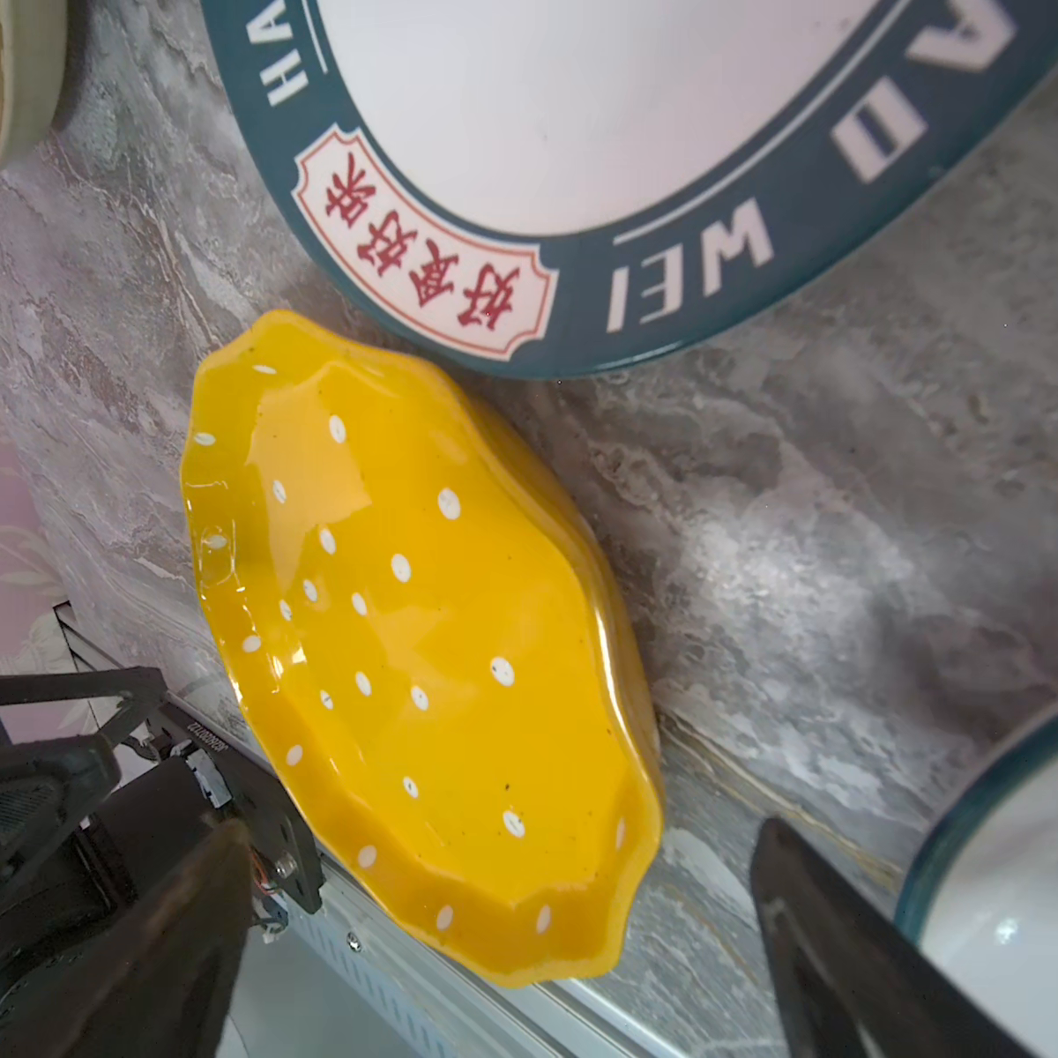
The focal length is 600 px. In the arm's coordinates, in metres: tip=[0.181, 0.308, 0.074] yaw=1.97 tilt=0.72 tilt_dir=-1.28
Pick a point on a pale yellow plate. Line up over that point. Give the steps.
Pale yellow plate: at (406, 589)
Going straight down, the gripper lands at: (613, 721)
Error right in the image ≈ -0.075 m
Error up in the image ≈ -0.003 m
Image right, in the arm's axes = (cos(yaw), sin(yaw)) = (cos(1.97), sin(1.97)) = (-0.389, 0.921)
Image up, in the arm's axes = (-sin(yaw), cos(yaw)) = (-0.921, -0.389)
Move = error right × image right + error up × image up = -0.075 × (-0.389, 0.921) + (-0.003) × (-0.921, -0.389) = (0.032, -0.068) m
Target = tip + move = (0.181, 0.308) + (0.032, -0.068) = (0.213, 0.240) m
Length of the move = √(0.032² + (-0.068)²) = 0.075 m
Already lined up (within 0.02 m)? 0.075 ≥ 0.02, so no
